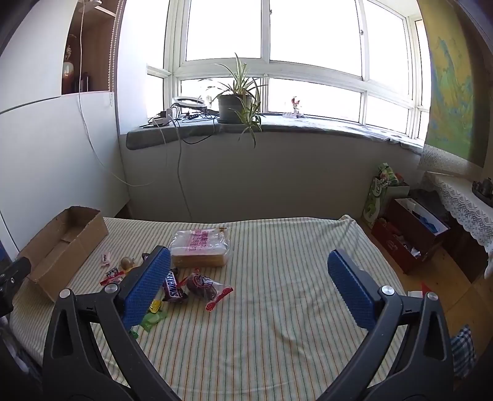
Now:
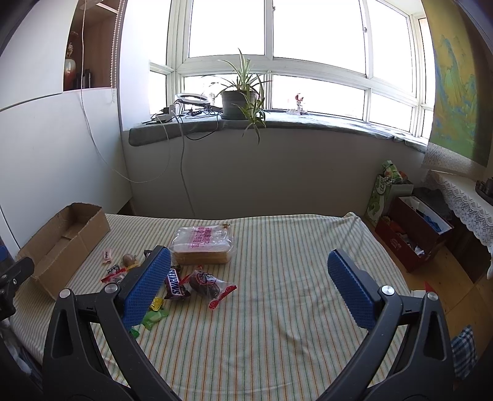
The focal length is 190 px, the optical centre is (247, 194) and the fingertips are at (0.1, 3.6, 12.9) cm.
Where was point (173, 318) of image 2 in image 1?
[171, 320]
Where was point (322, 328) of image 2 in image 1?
[317, 330]
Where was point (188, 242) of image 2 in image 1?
[185, 246]
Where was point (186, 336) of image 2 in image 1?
[184, 337]
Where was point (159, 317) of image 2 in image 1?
[157, 319]
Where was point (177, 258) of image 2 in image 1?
[175, 261]
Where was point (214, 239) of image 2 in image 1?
[211, 243]
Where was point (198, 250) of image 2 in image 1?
[195, 253]
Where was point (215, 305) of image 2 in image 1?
[212, 307]
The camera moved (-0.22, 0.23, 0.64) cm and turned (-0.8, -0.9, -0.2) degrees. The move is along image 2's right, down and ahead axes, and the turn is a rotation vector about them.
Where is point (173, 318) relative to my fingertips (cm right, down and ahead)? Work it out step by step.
Same point in image 1: (171, 320)
Lens distortion: too large to triangulate
Depth ≈ 21.6 cm
Right of the camera ≈ -10.7 cm
Down from the camera ≈ 17.9 cm
From the fingertips = (right, down, depth) − fingertips = (-10.7, 17.9, 21.6) − (0.1, 3.6, 12.9) = (-10.8, 14.3, 8.7) cm
Would closing now pinch that exact spot? no
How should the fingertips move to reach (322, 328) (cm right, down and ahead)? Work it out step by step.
Same point in image 1: (317, 330)
Lens distortion: too large to triangulate
Depth ≈ 19.9 cm
Right of the camera ≈ 10.3 cm
Down from the camera ≈ 18.5 cm
From the fingertips = (right, down, depth) − fingertips = (10.3, 18.5, 19.9) − (0.1, 3.6, 12.9) = (10.2, 14.9, 7.0) cm
Would closing now pinch that exact spot? no
